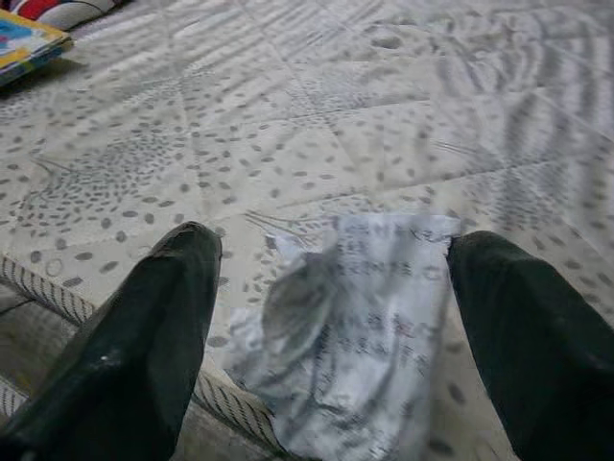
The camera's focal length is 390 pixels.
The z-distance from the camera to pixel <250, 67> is 37.3 cm.
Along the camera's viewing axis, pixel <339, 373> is 12.5 cm out.
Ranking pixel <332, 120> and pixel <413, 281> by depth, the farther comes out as pixel <332, 120>.
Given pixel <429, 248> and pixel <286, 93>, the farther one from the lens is pixel <286, 93>.
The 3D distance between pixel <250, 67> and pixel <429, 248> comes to 30.8 cm.
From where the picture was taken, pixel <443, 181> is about 25.1 cm away.
